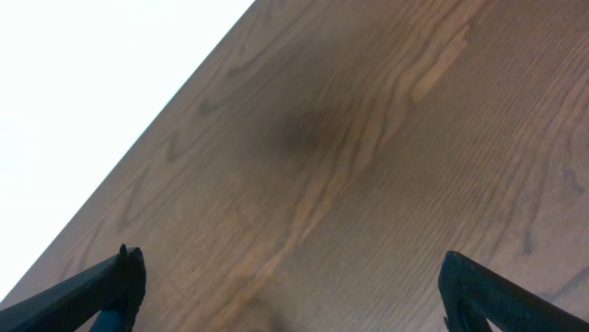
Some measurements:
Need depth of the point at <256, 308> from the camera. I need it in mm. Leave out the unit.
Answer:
363
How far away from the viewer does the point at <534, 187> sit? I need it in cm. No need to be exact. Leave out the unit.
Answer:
30
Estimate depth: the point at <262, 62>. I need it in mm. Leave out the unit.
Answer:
481
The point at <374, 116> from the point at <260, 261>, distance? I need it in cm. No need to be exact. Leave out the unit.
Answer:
23
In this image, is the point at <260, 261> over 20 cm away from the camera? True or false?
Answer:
true
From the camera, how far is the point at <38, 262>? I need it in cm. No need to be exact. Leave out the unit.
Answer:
53
